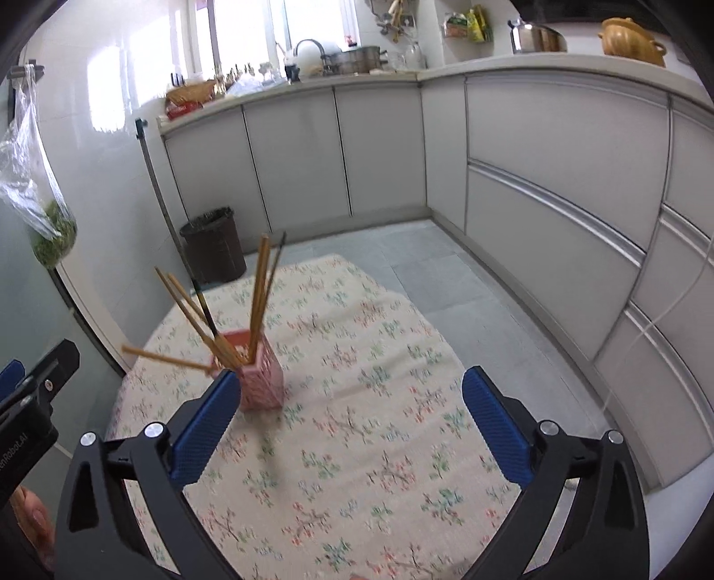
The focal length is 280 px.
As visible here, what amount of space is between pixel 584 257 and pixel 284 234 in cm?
120.9

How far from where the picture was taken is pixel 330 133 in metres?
1.068

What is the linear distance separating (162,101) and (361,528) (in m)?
1.626

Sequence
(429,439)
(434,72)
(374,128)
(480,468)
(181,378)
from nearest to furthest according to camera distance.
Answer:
1. (480,468)
2. (429,439)
3. (181,378)
4. (434,72)
5. (374,128)

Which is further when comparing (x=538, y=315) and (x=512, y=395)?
(x=538, y=315)

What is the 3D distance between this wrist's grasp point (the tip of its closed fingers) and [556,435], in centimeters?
9.4

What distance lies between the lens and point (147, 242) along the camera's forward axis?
0.783 m

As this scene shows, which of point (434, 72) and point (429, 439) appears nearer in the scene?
point (429, 439)

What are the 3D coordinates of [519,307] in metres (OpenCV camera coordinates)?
(0.568, 0.041, 0.813)

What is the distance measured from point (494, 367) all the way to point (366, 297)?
0.422 metres

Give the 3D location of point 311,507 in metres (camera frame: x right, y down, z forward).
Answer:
(-0.047, 0.243, 0.242)

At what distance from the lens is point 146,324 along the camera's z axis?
2.362 ft

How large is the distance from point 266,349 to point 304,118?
3.509 feet

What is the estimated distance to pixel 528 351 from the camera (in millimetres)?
666

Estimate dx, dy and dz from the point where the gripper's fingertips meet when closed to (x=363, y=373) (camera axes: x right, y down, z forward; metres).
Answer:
(0.015, 0.077, 0.257)

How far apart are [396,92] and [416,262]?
0.796m

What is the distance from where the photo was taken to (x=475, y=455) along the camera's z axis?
0.264 m

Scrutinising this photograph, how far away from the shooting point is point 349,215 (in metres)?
1.332

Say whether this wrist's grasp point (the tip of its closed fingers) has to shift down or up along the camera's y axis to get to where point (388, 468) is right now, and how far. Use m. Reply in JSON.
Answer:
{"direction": "down", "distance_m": 0.167}

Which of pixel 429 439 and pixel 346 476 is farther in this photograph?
pixel 429 439

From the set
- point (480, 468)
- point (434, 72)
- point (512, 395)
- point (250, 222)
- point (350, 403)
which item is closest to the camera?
point (480, 468)

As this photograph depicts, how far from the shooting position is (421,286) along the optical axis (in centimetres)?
97.2

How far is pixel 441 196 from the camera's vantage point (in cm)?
117.8

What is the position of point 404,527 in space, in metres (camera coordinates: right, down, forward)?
(0.056, 0.249, 0.211)

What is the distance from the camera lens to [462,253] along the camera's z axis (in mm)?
1112

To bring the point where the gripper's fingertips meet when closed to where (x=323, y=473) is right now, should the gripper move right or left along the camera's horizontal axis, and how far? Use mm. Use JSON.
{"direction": "left", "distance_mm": 36}

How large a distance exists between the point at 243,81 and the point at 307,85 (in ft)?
0.975
